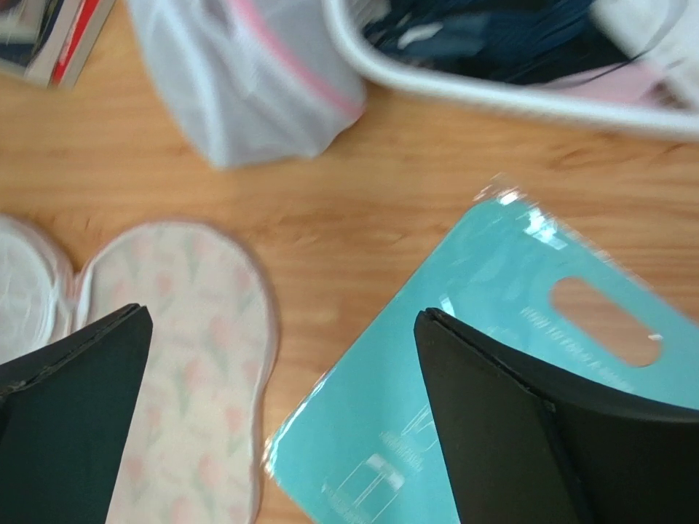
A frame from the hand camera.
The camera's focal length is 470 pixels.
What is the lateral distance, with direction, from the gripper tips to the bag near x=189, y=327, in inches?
3.3 inches left.

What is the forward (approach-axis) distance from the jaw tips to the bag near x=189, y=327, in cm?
14.0 centimeters.

